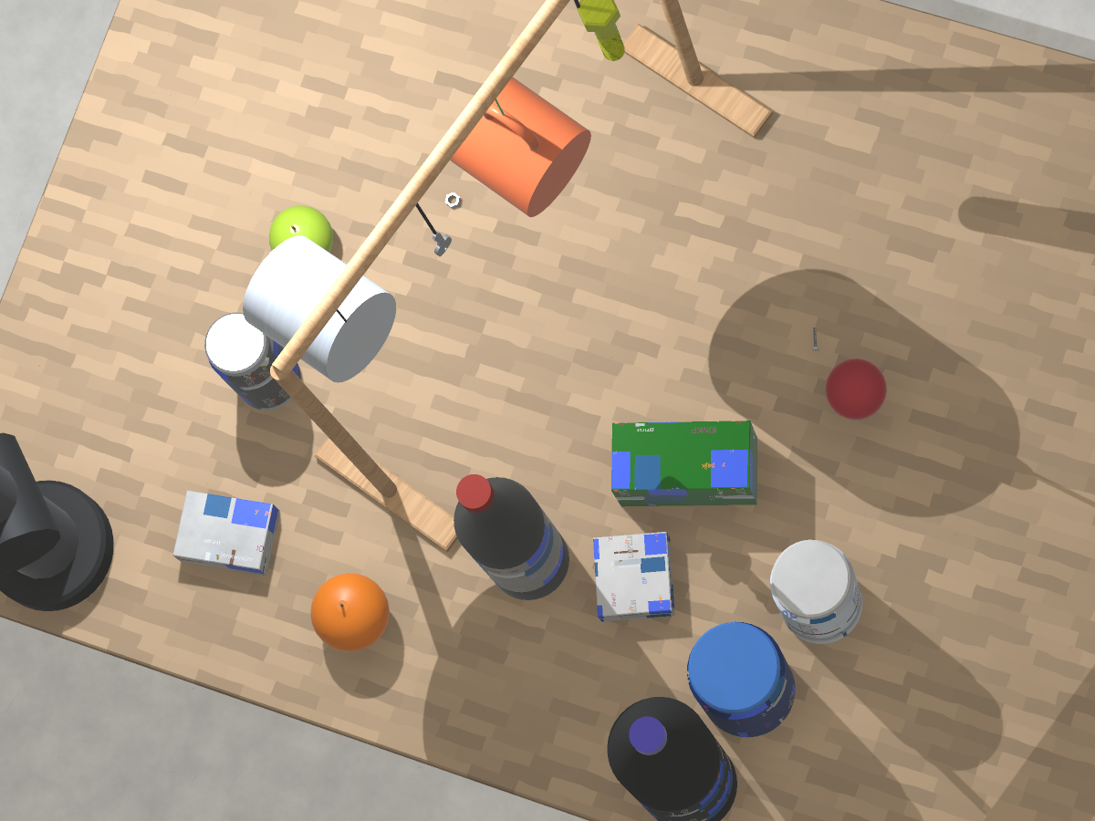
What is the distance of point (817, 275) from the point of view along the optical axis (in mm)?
3243

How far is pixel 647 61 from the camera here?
330.7 cm

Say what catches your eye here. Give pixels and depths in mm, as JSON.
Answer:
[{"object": "ball", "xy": [856, 389], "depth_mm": 3153}, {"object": "jar", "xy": [245, 360], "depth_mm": 3162}]

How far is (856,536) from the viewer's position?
317.8 cm

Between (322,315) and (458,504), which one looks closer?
(322,315)

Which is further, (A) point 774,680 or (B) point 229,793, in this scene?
(B) point 229,793

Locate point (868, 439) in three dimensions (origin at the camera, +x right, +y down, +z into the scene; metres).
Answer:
(0.298, 0.027, 3.198)

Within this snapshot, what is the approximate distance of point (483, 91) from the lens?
283.2 centimetres

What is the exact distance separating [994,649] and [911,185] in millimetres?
449

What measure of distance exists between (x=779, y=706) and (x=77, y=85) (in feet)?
4.97

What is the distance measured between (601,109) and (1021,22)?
89.2 cm

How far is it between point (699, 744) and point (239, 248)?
75.0cm

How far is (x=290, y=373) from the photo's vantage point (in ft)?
9.23

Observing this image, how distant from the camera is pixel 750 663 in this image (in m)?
3.03

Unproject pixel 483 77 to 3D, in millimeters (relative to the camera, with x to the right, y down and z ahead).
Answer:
(-62, -323, 3341)

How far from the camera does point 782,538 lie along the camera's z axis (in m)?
3.19

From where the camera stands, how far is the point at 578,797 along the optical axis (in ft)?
10.37

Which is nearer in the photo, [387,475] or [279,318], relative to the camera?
[279,318]
